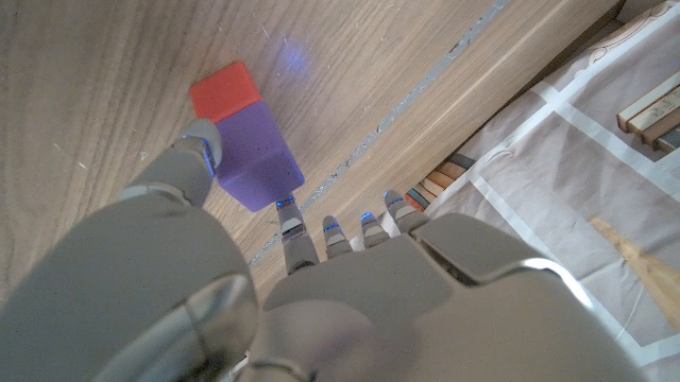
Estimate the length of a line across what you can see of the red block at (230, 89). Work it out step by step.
Real size ≈ 3.9 cm
Endpoints: (195, 108), (252, 79)
Size in pixels = √((252 - 195)² + (108 - 79)²) = 64 px
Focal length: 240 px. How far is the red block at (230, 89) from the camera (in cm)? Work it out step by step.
Distance from the camera = focal length · real size / size in pixels = 240 · 3.9 / 64 = 14.6 cm
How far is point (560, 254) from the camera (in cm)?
36.5
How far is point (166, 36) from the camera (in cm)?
13.5
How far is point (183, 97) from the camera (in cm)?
16.3
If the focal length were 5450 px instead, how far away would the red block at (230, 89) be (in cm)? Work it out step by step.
Distance from the camera = focal length · real size / size in pixels = 5450 · 3.9 / 64 = 332.1 cm
